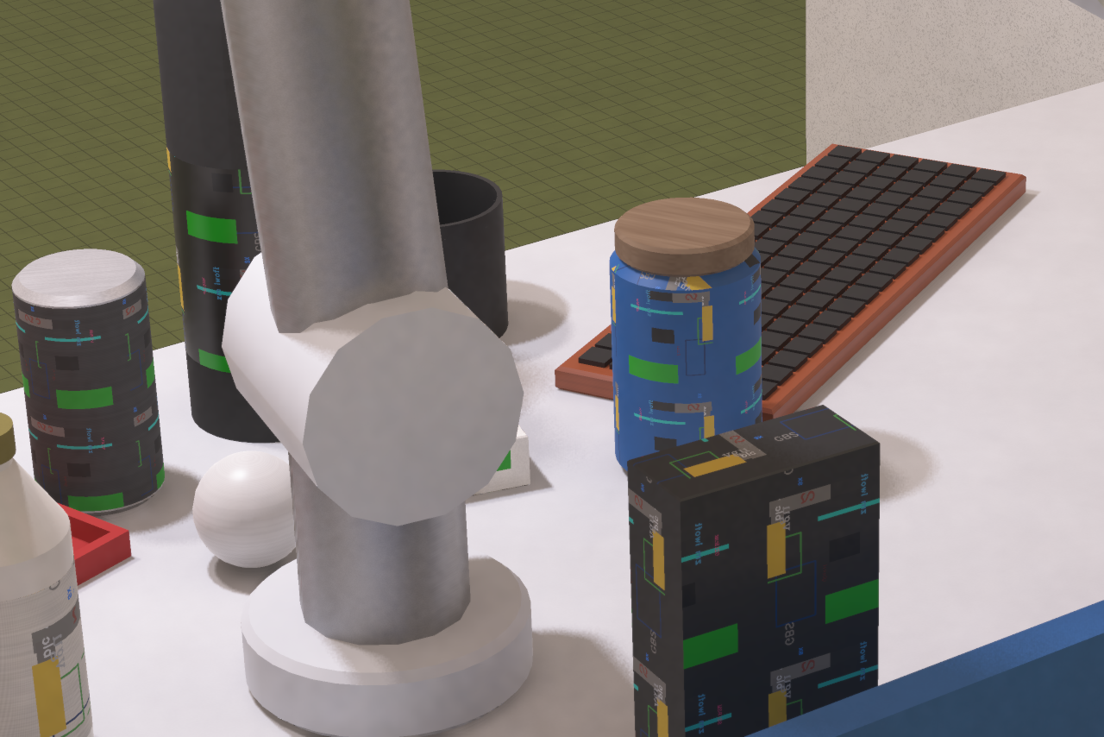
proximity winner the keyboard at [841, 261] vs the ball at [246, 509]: ball
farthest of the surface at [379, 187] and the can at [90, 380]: can at [90, 380]
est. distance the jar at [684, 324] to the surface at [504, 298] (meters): 0.24
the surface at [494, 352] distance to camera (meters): 1.39
